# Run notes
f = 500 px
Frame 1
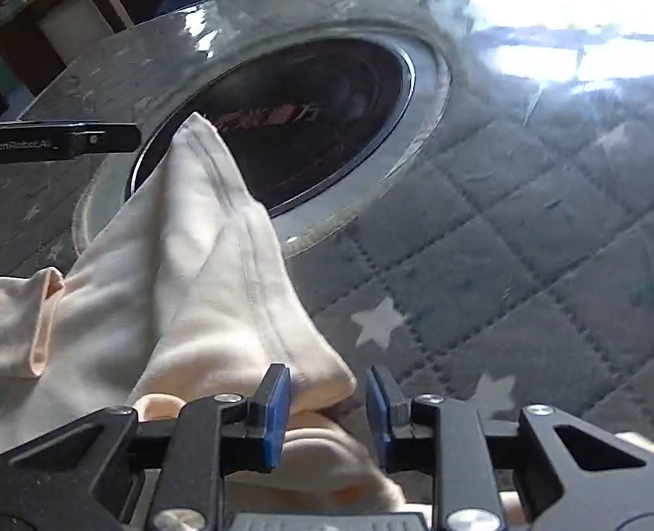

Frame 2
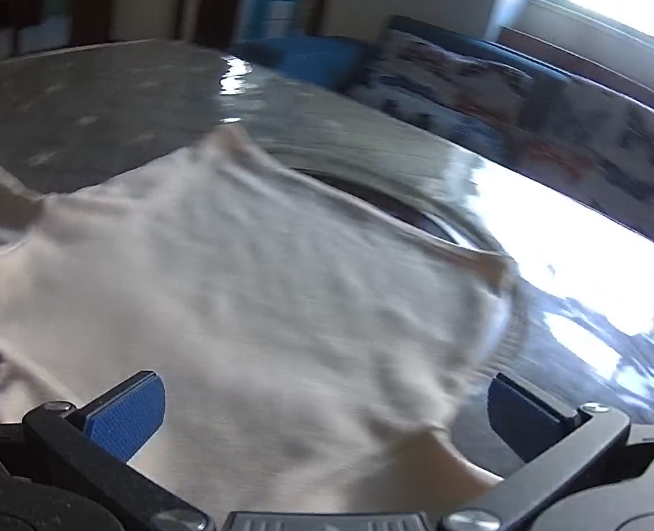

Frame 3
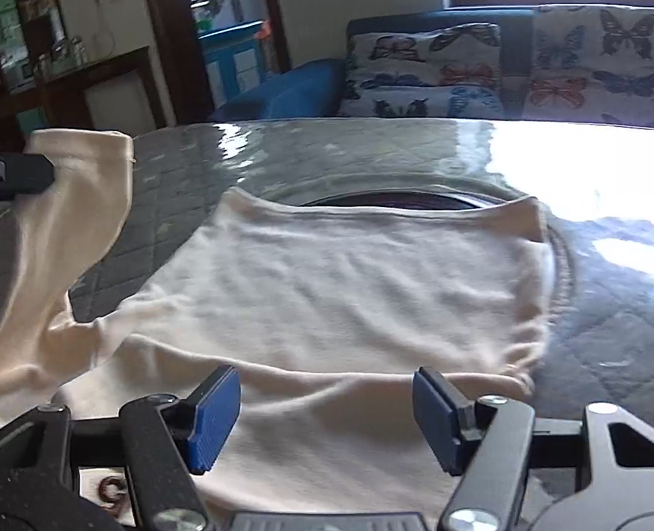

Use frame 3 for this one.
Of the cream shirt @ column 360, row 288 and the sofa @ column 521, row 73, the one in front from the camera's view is the cream shirt.
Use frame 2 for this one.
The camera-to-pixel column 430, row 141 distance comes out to 60.6 cm.
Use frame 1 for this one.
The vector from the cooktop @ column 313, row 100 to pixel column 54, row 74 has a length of 315.6 cm.
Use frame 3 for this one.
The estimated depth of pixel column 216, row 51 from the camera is 321.2 cm.
